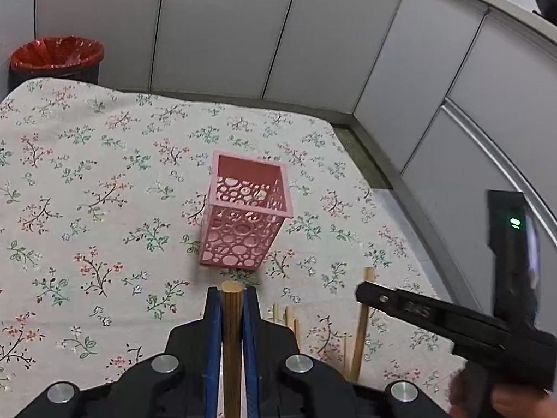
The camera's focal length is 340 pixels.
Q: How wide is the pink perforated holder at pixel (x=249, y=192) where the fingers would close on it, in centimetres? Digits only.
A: 7.1
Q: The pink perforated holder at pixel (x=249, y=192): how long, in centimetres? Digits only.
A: 11.7
